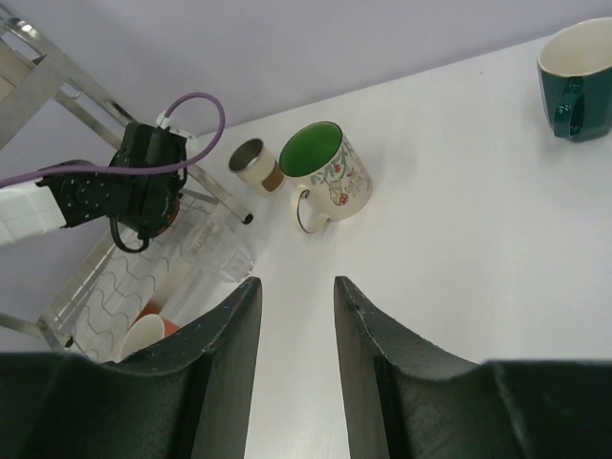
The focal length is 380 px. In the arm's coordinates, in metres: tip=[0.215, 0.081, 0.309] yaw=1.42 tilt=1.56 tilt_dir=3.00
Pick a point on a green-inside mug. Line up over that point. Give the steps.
Green-inside mug: pixel (321, 148)
Spot straight below the gripper: (454, 428)
Error right in the picture: about -0.083 m
Error up in the picture: about 0.369 m
Picture right, in the arm's axes = (cos(yaw), sin(yaw)) = (cos(1.42), sin(1.42)) = (0.150, 0.989)
Picture up, in the arm's axes = (-sin(yaw), cos(yaw)) = (-0.989, 0.150)
Move = error right * picture right + error up * picture up = -0.083 * (0.150, 0.989) + 0.369 * (-0.989, 0.150) = (-0.377, -0.027) m
New position = tip + move = (0.215, 0.081) + (-0.377, -0.027) = (-0.162, 0.054) m
Length of the move = sqrt((-0.377)^2 + (-0.027)^2) = 0.378 m
Already lined up (within 0.02 m)? 0.378 >= 0.02, so no
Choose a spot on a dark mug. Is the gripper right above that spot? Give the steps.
Dark mug: pixel (575, 61)
Spot straight below the gripper: (454, 428)
Error right in the picture: about 0.225 m
Error up in the picture: about 0.311 m
Picture right, in the arm's axes = (cos(yaw), sin(yaw)) = (cos(1.42), sin(1.42)) = (0.150, 0.989)
Picture up, in the arm's axes = (-sin(yaw), cos(yaw)) = (-0.989, 0.150)
Move = error right * picture right + error up * picture up = 0.225 * (0.150, 0.989) + 0.311 * (-0.989, 0.150) = (-0.274, 0.269) m
New position = tip + move = (0.215, 0.081) + (-0.274, 0.269) = (-0.059, 0.350) m
Length of the move = sqrt((-0.274)^2 + 0.269^2) = 0.384 m
Lined up (within 0.02 m)? 0.384 >= 0.02, so no
